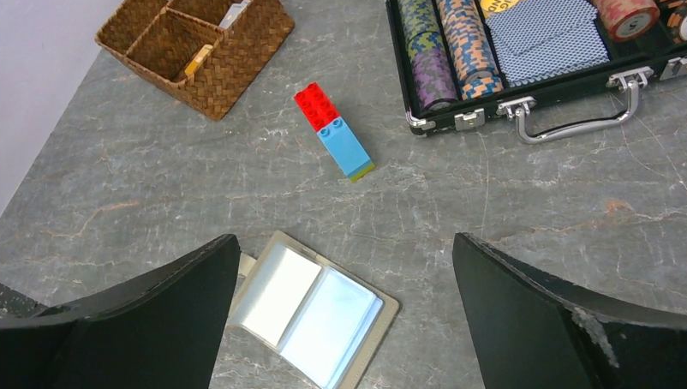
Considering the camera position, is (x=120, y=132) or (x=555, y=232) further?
(x=120, y=132)

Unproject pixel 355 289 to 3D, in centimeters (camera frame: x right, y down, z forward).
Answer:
(1.2, 9.1, 35.3)

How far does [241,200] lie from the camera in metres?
0.46

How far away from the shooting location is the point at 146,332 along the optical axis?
82 mm

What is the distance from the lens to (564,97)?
349 mm

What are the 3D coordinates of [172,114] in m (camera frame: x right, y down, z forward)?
(-0.260, -0.122, 0.565)

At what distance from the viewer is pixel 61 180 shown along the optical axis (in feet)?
1.96

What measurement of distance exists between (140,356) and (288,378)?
1.011 feet

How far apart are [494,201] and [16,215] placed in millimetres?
720

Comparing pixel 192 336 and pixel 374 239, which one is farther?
pixel 374 239

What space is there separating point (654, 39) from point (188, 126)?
554 mm

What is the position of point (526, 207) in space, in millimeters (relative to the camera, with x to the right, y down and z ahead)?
(169, 12, 339)

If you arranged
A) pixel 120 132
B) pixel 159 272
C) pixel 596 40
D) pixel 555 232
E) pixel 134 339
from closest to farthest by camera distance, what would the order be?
1. pixel 134 339
2. pixel 159 272
3. pixel 555 232
4. pixel 596 40
5. pixel 120 132

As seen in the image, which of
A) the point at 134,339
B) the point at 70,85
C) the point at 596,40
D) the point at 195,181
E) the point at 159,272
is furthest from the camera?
the point at 70,85

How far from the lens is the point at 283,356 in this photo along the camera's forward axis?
35.0cm

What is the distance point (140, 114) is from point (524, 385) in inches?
25.50

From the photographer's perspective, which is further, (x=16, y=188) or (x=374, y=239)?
(x=16, y=188)

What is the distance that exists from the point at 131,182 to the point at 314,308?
356 mm

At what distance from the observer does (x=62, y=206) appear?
571 millimetres

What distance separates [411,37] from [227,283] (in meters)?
0.36

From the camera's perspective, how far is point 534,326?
8.4 cm

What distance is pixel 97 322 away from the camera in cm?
6.7

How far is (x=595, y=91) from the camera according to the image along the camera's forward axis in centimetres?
34.2
